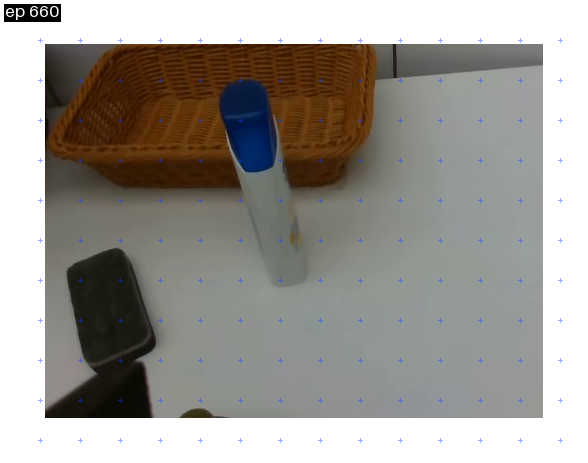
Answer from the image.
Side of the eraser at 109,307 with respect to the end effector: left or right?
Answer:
left
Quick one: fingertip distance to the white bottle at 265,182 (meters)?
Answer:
0.274
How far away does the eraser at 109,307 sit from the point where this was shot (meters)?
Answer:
0.443
